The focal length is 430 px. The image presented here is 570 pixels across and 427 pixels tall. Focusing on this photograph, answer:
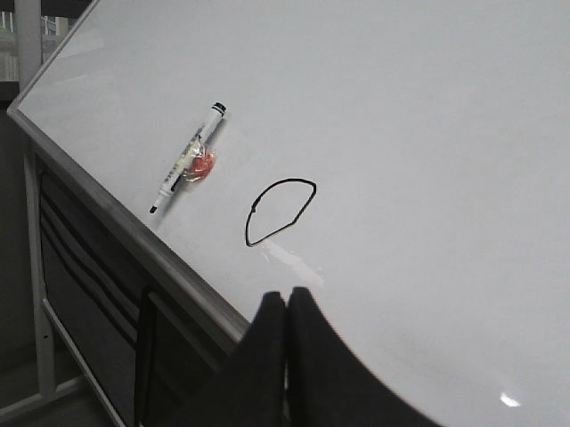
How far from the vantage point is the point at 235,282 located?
0.397 meters

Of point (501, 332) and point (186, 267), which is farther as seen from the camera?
point (186, 267)

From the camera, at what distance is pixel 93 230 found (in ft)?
2.128

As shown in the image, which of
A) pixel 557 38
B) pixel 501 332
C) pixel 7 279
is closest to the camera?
pixel 501 332

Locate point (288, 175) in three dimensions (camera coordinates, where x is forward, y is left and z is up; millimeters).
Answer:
(417, 0, 27)

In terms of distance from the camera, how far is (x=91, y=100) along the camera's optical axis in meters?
0.648

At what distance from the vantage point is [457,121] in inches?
14.09

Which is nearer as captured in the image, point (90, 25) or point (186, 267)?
point (186, 267)

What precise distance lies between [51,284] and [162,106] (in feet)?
1.875

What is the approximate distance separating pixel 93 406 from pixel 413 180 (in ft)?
3.876

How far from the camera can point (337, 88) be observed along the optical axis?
43.2cm

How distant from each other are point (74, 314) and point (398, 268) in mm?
722

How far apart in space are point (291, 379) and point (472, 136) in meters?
0.305

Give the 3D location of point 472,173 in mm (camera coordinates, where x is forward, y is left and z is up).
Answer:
(334, -140, 23)

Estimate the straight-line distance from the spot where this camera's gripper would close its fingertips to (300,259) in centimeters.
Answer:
25.8

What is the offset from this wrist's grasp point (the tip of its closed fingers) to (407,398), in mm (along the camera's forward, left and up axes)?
(176, -79, -98)

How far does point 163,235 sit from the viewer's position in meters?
0.466

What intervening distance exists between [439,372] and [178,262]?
26.3 centimetres

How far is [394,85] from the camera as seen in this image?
0.402 meters

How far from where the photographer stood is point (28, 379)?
1.184 metres

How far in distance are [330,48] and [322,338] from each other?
1.377 ft

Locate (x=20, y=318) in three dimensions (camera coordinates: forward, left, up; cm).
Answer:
(108.4, 66.1, -28.3)

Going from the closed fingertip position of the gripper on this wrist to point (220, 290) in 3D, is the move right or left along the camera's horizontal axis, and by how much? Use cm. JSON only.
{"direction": "left", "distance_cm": 6.3}

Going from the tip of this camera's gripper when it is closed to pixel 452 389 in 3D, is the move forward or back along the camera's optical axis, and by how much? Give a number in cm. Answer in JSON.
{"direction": "forward", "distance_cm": 16.6}

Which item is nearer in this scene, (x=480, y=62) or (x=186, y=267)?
(x=480, y=62)

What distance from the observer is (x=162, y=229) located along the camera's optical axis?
0.470m

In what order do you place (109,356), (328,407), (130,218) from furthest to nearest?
1. (109,356)
2. (130,218)
3. (328,407)
